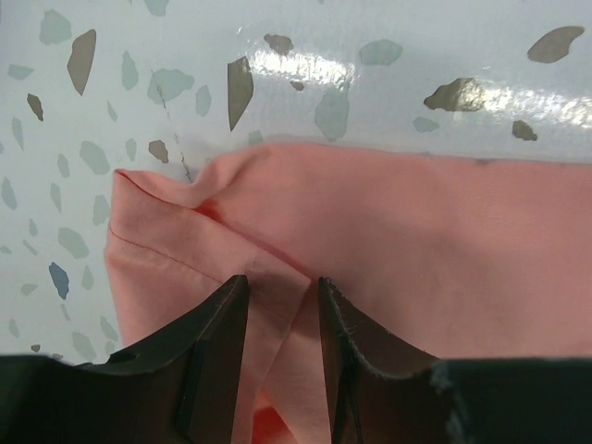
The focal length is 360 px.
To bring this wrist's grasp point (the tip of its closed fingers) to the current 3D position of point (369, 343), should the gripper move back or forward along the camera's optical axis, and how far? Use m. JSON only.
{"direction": "back", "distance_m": 0.068}

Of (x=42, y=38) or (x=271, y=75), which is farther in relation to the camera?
(x=42, y=38)

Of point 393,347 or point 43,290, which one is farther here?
point 43,290

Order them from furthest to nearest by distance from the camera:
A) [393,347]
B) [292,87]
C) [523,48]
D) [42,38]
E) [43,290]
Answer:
[43,290] > [42,38] > [292,87] > [523,48] > [393,347]

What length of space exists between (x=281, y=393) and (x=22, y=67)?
18.9cm

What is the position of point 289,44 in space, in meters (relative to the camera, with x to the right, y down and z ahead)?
(-0.005, -0.064, 0.128)

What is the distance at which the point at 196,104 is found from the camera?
0.145 meters

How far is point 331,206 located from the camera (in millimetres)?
141

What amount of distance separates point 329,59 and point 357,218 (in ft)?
0.192

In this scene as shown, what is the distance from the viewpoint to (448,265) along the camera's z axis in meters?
0.136

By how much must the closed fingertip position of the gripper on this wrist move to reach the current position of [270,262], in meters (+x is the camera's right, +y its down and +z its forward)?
(-0.005, -0.009, 0.002)

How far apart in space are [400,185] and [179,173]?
0.093m

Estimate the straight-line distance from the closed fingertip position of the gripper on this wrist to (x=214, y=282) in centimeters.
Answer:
3.1

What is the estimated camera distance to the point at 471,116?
11.9 centimetres

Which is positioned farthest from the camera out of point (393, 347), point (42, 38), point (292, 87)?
point (42, 38)

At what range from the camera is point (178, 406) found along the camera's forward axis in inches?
2.43

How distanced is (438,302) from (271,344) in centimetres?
7.3

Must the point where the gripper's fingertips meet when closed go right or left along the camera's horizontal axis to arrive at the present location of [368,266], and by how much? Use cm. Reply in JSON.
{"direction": "right", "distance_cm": 3.5}

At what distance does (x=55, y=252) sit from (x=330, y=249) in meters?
0.151

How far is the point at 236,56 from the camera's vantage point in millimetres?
135

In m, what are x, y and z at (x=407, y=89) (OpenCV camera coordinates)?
(0.036, -0.046, 0.122)

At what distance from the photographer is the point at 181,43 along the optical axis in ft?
0.456

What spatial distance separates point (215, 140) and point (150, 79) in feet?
0.121

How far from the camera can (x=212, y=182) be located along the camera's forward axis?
14.4 centimetres

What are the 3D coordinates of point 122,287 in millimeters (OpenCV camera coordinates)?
(-78, 27, 155)

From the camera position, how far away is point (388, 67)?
12.2cm

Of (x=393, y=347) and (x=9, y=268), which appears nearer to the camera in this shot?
(x=393, y=347)
